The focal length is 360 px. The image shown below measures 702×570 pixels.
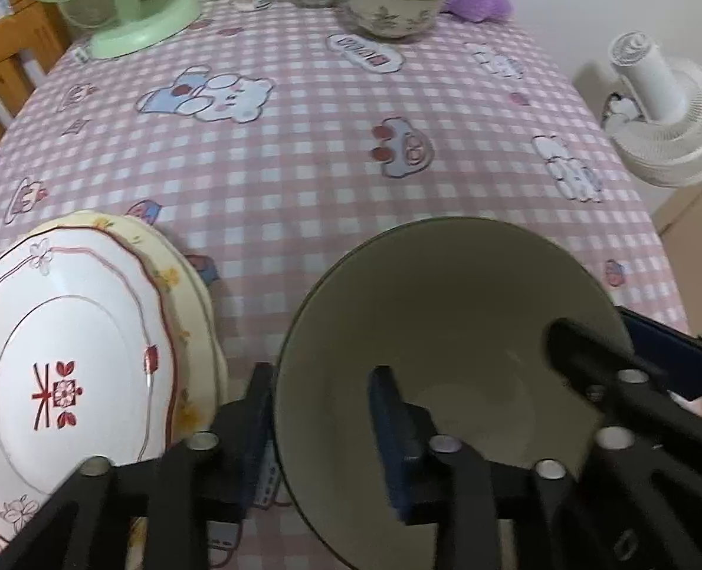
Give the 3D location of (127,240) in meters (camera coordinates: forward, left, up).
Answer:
(0.160, 0.114, 0.023)

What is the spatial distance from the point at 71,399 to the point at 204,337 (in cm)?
8.8

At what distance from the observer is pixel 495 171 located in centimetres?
25.4

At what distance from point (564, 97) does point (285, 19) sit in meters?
0.342

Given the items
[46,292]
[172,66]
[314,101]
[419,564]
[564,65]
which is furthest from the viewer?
[564,65]

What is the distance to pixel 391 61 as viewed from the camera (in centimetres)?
31.3

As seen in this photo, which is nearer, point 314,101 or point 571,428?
point 571,428

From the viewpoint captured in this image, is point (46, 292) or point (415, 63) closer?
point (46, 292)

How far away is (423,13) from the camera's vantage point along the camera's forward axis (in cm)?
27.9

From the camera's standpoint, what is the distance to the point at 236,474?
0.229 ft

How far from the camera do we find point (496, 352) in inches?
5.38

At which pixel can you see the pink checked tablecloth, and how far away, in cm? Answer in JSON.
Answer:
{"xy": [316, 163], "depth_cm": 24.4}

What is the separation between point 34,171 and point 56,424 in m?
0.254

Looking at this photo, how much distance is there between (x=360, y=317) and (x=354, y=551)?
77 mm

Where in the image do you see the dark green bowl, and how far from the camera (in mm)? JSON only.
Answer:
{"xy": [446, 340], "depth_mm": 138}

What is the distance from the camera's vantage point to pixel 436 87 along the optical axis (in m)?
0.297

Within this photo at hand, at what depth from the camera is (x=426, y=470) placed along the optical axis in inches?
2.82

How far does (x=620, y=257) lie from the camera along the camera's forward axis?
232 mm

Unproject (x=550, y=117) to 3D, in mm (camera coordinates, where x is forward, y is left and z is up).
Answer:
(299, -205, 166)
